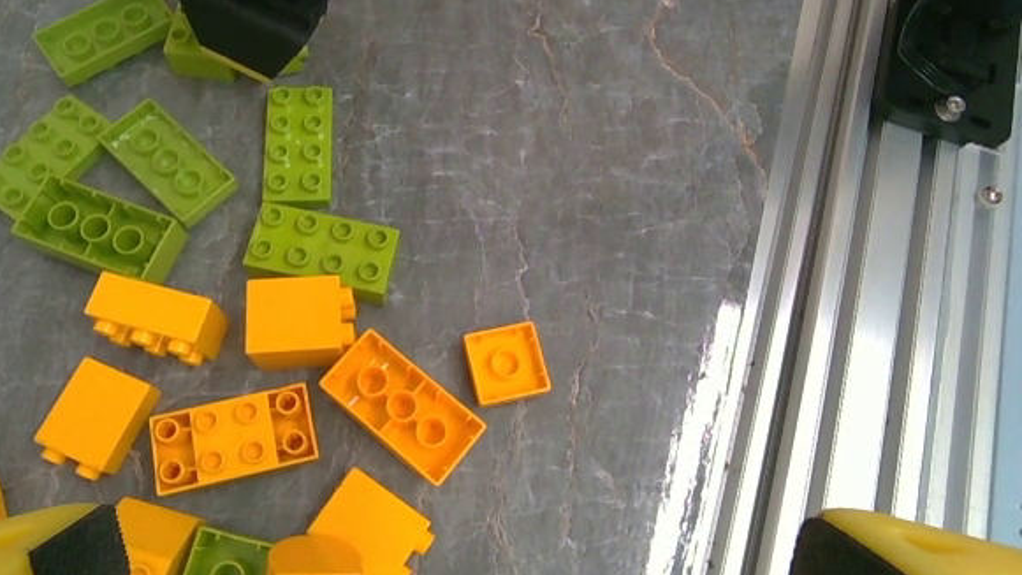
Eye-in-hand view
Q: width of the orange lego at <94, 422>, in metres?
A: about 0.035 m
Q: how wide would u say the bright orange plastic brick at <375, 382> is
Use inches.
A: about 1.2 in
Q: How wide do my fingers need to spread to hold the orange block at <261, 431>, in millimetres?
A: about 31 mm
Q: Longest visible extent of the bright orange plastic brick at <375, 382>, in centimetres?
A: about 6.4 cm
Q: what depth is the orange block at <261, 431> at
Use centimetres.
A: about 27.7 cm
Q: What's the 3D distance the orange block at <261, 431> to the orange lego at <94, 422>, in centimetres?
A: about 6.8 cm
